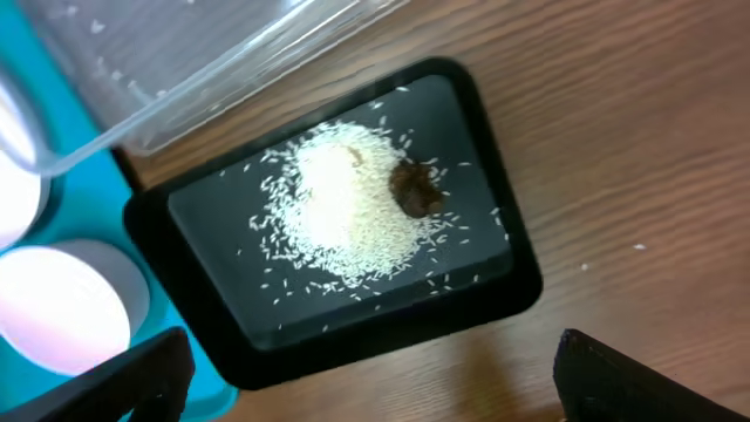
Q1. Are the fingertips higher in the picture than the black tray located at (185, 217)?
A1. No.

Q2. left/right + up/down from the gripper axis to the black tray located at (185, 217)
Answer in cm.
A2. You'd move 15.7 centimetres to the left and 6.6 centimetres down.

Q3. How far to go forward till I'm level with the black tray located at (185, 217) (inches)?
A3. Approximately 8.4 inches.

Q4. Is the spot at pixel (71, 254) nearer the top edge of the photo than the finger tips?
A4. Yes.

